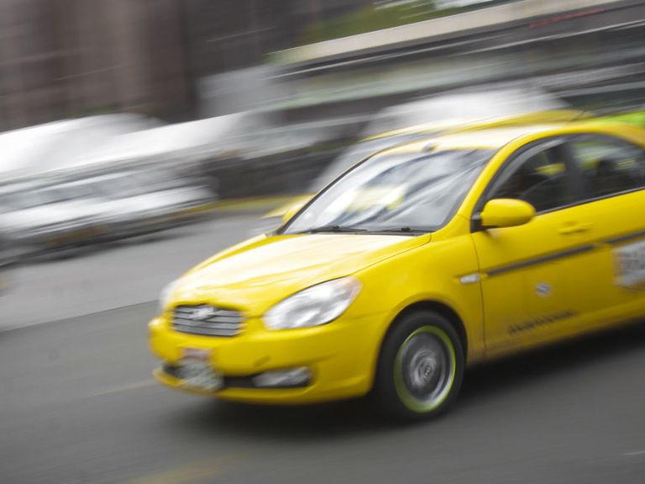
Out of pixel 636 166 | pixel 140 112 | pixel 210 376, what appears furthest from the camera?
pixel 140 112

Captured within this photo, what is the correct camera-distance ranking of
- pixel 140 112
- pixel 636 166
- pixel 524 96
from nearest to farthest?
pixel 636 166 < pixel 524 96 < pixel 140 112

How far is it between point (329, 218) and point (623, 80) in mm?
21292

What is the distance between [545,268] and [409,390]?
3.87 ft

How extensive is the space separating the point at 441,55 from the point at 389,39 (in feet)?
11.6

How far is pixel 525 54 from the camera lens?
31.8 meters

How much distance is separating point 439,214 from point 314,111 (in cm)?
3058

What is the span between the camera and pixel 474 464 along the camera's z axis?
4767 millimetres

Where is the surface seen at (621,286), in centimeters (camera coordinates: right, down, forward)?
(182, 27, 638)

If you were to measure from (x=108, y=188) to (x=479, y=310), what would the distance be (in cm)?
1204

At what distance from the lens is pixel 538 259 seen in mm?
5929

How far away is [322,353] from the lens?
16.9 ft

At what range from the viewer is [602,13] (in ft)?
106

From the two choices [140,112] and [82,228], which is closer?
[82,228]

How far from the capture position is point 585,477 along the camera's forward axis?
4.50 metres

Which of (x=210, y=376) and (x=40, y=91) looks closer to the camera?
(x=210, y=376)

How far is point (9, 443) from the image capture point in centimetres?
585

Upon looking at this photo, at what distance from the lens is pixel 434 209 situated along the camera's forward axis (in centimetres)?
591

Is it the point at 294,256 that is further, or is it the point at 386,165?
the point at 386,165

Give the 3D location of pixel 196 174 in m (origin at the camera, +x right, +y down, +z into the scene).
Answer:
(-2.30, -1.23, 19.04)

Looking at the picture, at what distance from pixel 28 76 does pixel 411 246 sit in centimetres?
3929

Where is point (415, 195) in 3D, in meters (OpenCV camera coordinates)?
(0.54, -0.27, 6.13)

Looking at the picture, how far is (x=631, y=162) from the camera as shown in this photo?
6739mm
